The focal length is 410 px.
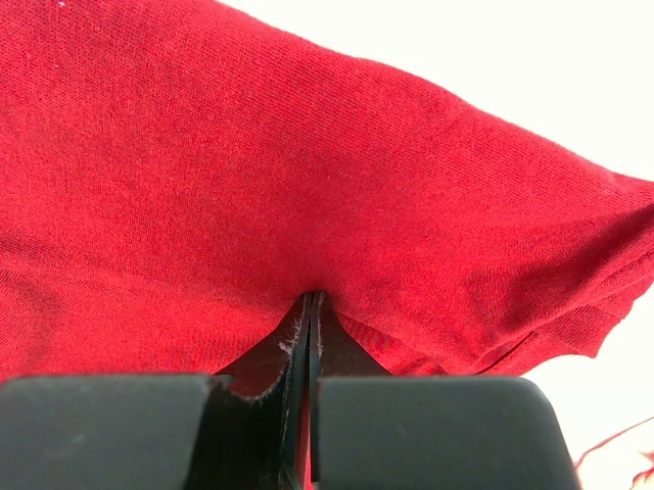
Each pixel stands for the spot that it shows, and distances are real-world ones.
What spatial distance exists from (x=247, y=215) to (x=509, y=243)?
0.278 feet

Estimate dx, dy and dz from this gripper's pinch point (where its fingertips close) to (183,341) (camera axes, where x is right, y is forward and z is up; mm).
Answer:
(-53, 12, -18)

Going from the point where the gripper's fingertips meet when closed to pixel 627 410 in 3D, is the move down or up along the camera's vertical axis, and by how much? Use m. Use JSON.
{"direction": "down", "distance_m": 0.070}

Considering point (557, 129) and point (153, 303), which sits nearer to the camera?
point (557, 129)

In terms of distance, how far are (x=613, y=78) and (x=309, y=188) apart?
0.095m

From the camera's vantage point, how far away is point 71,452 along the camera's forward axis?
0.030 metres

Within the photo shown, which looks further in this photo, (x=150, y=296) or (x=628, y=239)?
(x=150, y=296)

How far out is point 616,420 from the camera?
0.732 ft

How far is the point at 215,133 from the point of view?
0.360 ft

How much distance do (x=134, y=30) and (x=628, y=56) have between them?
0.134m

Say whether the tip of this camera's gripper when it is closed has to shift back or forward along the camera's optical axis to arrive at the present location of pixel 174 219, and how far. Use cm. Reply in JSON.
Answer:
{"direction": "back", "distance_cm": 2.2}

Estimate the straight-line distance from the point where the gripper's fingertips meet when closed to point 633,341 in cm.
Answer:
15.2

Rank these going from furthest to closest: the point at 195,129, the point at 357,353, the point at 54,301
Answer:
the point at 54,301, the point at 195,129, the point at 357,353

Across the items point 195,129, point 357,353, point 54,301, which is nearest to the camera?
point 357,353

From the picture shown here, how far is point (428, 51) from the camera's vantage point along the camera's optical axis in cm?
10.8

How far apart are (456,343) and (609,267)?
0.180 ft

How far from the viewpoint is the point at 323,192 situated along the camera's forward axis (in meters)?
0.123

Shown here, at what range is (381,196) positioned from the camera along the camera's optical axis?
0.408 feet

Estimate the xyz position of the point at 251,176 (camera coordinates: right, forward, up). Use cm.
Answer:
(-2.3, 11.8, 2.1)

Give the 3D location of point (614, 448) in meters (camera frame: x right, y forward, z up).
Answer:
(0.168, 0.235, -0.118)

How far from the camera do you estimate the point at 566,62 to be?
0.114 m

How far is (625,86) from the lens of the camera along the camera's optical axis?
0.119 meters

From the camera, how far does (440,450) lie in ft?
0.099

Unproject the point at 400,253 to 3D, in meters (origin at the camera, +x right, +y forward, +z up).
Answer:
(0.024, 0.137, -0.002)

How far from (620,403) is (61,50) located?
0.282 m

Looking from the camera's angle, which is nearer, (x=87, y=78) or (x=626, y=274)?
(x=87, y=78)

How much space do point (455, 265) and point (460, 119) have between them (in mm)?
49
